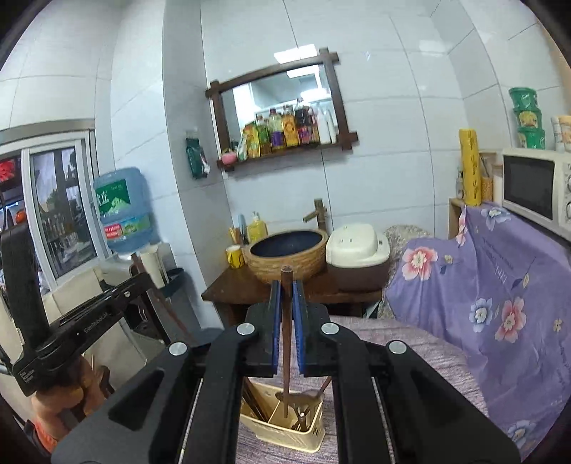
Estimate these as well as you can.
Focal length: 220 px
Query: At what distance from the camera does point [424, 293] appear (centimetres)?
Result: 63.7 centimetres
